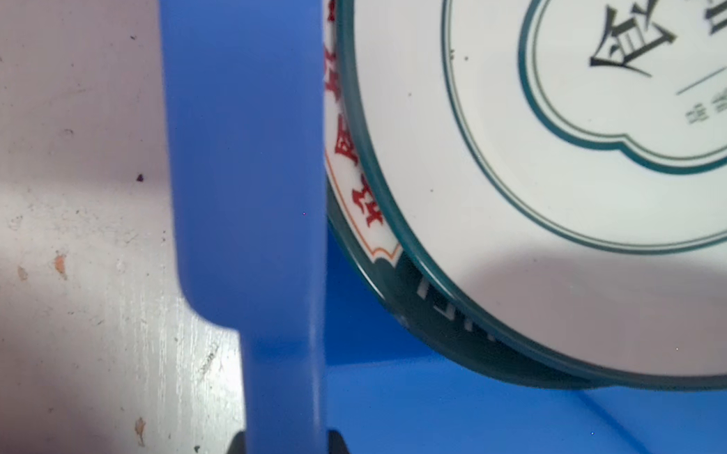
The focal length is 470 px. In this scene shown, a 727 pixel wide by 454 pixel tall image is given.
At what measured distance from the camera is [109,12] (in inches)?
5.02

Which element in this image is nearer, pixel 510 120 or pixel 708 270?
pixel 510 120

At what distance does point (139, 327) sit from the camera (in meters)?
0.154

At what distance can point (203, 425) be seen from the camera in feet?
0.555

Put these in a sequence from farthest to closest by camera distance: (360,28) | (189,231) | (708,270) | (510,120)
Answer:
1. (708,270)
2. (510,120)
3. (360,28)
4. (189,231)

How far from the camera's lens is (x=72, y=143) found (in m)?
0.133

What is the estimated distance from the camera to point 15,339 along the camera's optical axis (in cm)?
14.3

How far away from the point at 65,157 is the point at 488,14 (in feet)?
0.434

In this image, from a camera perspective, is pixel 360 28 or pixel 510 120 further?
pixel 510 120

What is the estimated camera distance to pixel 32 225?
0.445ft

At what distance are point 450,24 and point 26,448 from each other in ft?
0.628

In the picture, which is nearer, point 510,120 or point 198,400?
point 510,120

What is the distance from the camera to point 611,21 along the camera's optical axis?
0.468 ft

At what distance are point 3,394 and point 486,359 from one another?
16.0cm

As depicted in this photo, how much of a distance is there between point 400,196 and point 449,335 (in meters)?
0.045

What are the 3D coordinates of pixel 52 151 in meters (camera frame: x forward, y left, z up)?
(0.132, 0.098, 0.022)

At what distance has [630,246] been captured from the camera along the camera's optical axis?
0.162 meters

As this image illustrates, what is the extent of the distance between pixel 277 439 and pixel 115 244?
4.08 inches

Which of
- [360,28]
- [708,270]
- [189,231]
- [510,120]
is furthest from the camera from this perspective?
[708,270]

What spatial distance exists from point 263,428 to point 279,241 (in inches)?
1.08

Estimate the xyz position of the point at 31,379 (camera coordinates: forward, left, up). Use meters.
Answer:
(0.147, 0.114, -0.049)

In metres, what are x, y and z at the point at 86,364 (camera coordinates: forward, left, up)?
(0.152, 0.096, -0.045)

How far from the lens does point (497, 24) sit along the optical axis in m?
0.135
